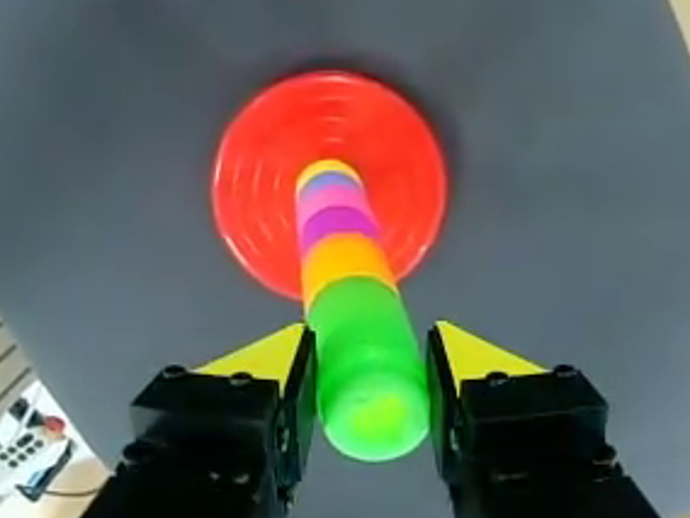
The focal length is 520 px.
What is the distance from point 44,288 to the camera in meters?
0.395

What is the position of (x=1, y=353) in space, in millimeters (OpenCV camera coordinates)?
(-469, 157, 587)

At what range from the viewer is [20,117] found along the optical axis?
0.353m

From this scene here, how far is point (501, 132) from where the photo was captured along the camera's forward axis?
1.231 feet

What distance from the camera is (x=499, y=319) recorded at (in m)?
0.422

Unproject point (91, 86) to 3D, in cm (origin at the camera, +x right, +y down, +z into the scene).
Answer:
(-20.1, -12.3, 35.0)

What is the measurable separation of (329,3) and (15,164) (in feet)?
0.956

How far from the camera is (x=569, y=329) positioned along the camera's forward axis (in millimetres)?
430

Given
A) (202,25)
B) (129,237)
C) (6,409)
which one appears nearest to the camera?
(202,25)

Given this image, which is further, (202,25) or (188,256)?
(188,256)

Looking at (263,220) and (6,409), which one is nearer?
(263,220)

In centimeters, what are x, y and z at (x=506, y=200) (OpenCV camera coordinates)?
(12.7, -4.4, 39.1)

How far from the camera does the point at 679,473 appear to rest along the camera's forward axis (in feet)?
1.678

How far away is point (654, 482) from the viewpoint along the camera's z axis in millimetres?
509

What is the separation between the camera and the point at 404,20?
0.347 metres

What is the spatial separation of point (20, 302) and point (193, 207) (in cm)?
19.8

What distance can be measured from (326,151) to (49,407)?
0.699 metres

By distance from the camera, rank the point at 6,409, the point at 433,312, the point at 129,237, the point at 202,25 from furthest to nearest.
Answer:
1. the point at 6,409
2. the point at 433,312
3. the point at 129,237
4. the point at 202,25

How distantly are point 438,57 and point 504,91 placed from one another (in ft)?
0.192

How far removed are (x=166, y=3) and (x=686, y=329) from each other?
565mm

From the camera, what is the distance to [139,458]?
0.079 meters

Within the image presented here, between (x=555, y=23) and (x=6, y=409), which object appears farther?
(x=6, y=409)

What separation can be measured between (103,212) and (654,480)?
0.654m
